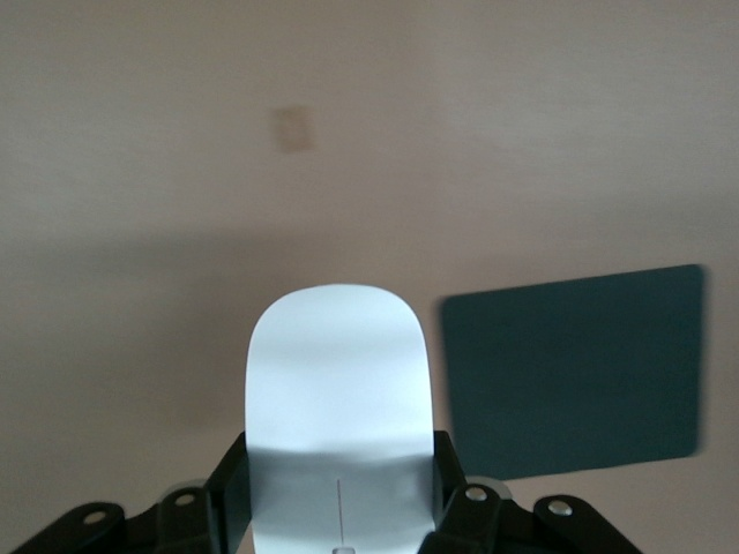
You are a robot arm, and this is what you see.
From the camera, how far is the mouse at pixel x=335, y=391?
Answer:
approx. 14.3 cm
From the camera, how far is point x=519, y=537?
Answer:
approx. 10.3 cm
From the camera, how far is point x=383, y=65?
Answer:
approx. 29.4 cm
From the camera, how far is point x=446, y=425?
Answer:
approx. 35.6 cm
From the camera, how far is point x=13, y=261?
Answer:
approx. 31.8 cm
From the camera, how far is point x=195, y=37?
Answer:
approx. 28.8 cm
